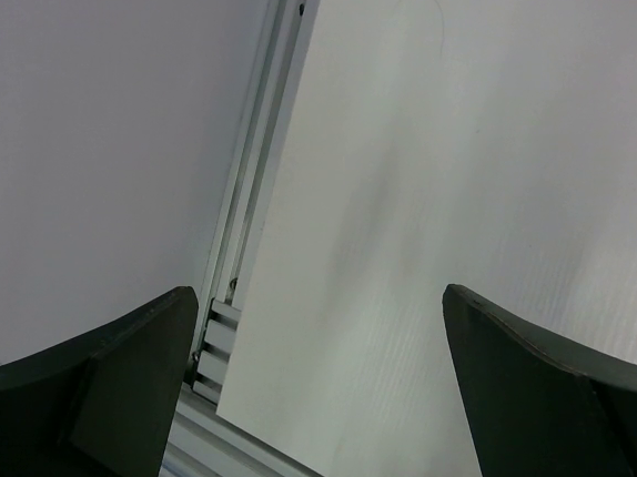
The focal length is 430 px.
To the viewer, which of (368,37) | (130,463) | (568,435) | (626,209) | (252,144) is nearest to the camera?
(568,435)

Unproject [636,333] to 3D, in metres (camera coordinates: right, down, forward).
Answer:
(0.174, 0.052, 0.235)

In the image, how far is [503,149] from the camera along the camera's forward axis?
265 mm

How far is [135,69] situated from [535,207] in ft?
0.917

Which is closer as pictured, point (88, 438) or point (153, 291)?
point (88, 438)

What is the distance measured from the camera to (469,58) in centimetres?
27.4

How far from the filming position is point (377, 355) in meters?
0.299

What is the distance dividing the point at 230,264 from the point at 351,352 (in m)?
0.136

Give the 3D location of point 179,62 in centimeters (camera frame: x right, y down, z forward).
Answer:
(-10.5, -13.3, 32.5)

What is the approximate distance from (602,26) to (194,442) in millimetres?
415

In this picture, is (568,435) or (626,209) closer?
(568,435)

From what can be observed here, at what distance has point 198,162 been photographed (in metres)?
0.372

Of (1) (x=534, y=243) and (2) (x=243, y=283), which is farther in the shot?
(2) (x=243, y=283)

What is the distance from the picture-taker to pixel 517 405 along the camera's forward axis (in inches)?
3.65

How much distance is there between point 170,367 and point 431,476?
23.0 centimetres

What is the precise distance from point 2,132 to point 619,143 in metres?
0.357

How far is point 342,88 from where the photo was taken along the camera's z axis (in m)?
0.312

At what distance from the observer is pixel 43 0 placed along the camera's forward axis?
258 mm

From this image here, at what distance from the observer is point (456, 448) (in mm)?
276

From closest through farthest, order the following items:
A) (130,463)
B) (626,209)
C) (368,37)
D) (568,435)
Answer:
(568,435)
(130,463)
(626,209)
(368,37)

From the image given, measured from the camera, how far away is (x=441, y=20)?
0.282 metres

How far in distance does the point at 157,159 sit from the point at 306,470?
264 millimetres

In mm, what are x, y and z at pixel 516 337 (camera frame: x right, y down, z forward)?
(43, 22, 94)
